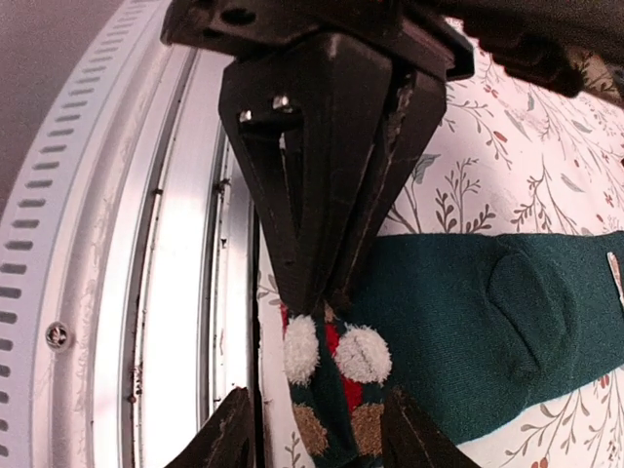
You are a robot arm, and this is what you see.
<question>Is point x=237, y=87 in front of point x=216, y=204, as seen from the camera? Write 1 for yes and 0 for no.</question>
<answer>1</answer>
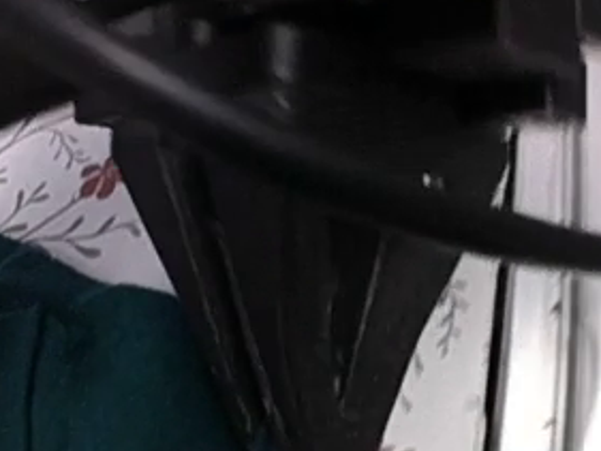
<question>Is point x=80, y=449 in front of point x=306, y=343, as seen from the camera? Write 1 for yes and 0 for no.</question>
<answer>0</answer>
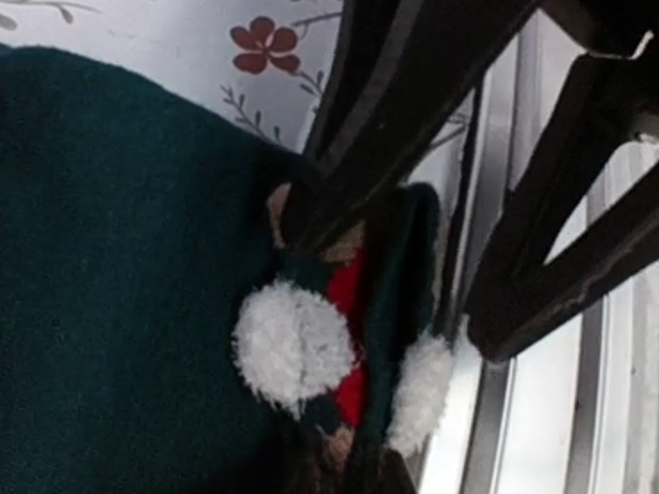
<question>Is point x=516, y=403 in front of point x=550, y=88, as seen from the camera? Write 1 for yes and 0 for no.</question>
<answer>1</answer>
